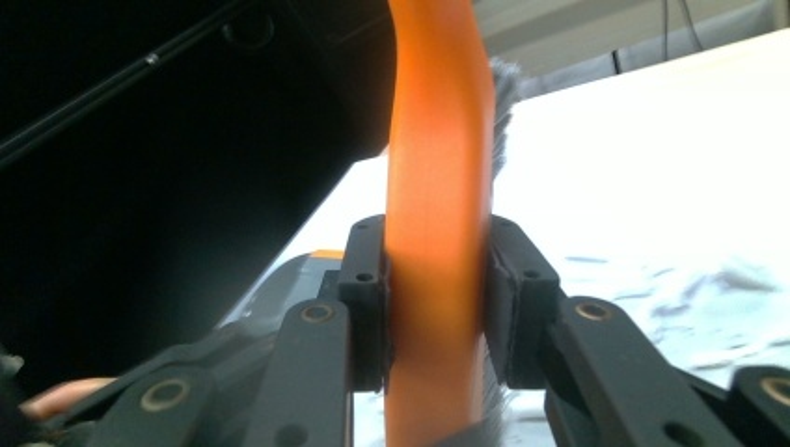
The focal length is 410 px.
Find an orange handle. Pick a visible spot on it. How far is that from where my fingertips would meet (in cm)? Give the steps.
Where the fingertips would meet: at (426, 246), depth ≈ 11.2 cm
Orange handle: at (442, 112), depth ≈ 8.2 cm
Ahead = object depth - fingertip depth = 8.2 - 11.2 = -3.0 cm
Right of the fingertips ≈ 0.1 cm
Down from the fingertips ≈ -2.9 cm
Distance = √(ahead² + right² + down²) = √((-3.0)² + 0.1² + (-2.9)²) = 4.2 cm
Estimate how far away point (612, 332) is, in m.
0.063
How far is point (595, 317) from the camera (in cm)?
6.8
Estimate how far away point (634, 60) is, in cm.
132.5
